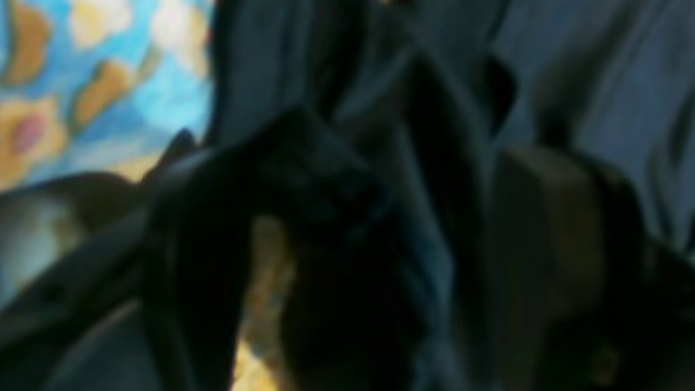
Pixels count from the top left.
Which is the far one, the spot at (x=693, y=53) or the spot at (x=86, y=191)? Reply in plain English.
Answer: The spot at (x=693, y=53).
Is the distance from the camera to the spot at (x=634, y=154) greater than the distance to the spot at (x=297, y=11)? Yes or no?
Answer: yes
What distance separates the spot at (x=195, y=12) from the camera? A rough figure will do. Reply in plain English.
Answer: It's 141 mm away.
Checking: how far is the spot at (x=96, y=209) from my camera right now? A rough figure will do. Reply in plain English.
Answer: Estimated at 122 mm.
